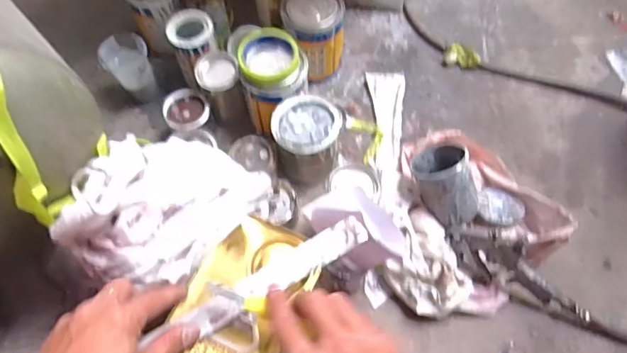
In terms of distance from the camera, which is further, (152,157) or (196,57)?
(196,57)

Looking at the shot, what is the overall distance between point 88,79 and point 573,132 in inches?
34.69

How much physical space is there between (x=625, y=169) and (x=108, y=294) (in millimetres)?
807

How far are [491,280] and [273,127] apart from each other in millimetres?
389

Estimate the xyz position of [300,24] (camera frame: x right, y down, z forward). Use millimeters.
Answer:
(-22, -253, 790)

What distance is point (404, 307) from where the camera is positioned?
0.683 metres

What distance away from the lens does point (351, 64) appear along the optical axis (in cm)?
90.6

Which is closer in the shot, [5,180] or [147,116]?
[5,180]

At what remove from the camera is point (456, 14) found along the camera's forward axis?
37.87 inches

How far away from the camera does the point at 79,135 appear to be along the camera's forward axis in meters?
0.500

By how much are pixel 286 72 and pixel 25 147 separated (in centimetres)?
37.9

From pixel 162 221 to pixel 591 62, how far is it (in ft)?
2.767

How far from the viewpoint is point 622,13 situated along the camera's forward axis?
960 mm

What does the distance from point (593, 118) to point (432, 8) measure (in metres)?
0.377

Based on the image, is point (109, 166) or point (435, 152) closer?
point (109, 166)

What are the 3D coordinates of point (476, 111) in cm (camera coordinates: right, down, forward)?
(29.4, -11.7, 85.2)

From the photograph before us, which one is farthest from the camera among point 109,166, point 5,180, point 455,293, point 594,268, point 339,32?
point 339,32

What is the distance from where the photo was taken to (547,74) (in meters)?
0.882

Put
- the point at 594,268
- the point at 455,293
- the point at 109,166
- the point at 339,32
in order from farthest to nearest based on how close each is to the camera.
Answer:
1. the point at 339,32
2. the point at 594,268
3. the point at 455,293
4. the point at 109,166

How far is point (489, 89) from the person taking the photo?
34.16 inches

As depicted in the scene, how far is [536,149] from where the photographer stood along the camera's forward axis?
81.0cm

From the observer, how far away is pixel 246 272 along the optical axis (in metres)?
0.454

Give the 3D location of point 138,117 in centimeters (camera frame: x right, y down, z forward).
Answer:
(-31.2, -10.6, 84.6)
